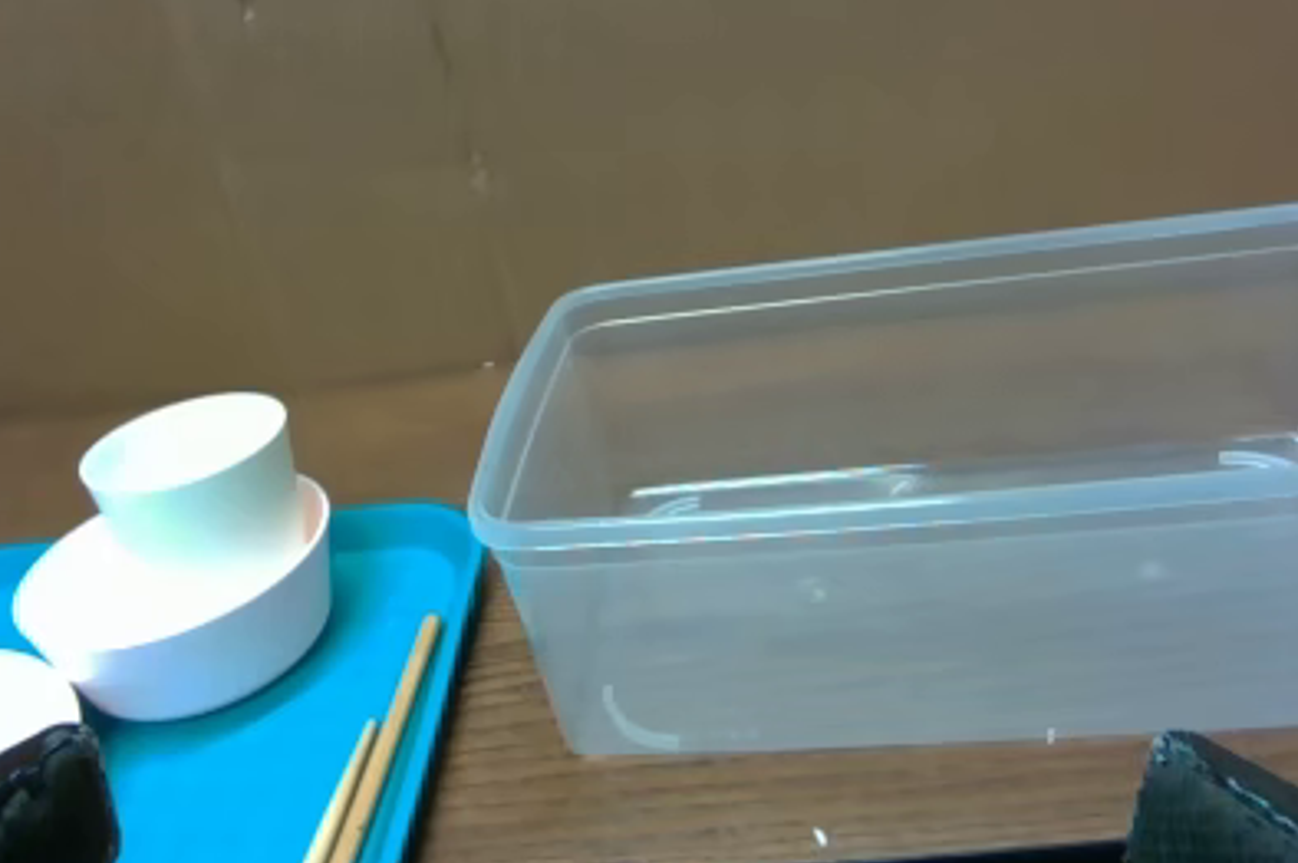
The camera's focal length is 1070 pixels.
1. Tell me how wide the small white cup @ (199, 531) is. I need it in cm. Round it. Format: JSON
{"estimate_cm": 7}
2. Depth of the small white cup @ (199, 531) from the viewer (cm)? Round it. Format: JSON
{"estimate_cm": 38}
